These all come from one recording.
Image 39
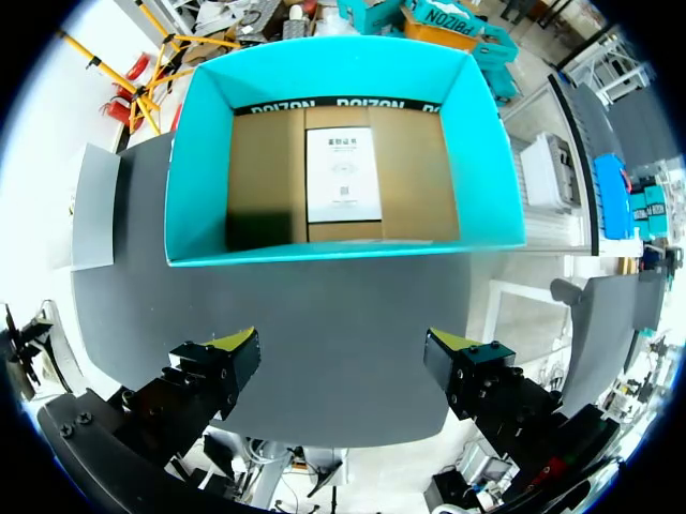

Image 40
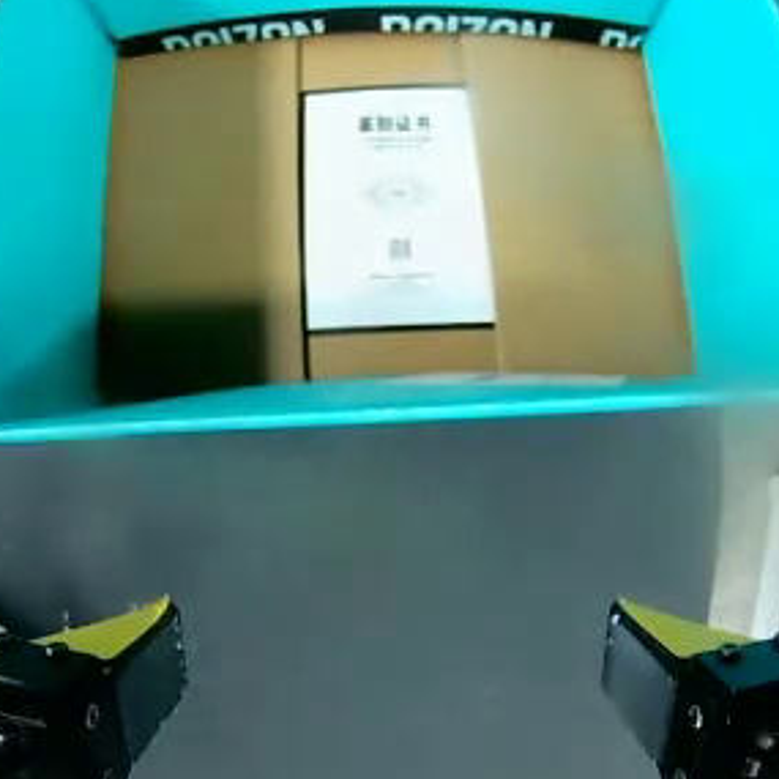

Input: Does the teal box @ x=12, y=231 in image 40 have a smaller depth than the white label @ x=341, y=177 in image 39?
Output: Yep.
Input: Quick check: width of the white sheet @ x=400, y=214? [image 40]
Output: 11.3 cm.
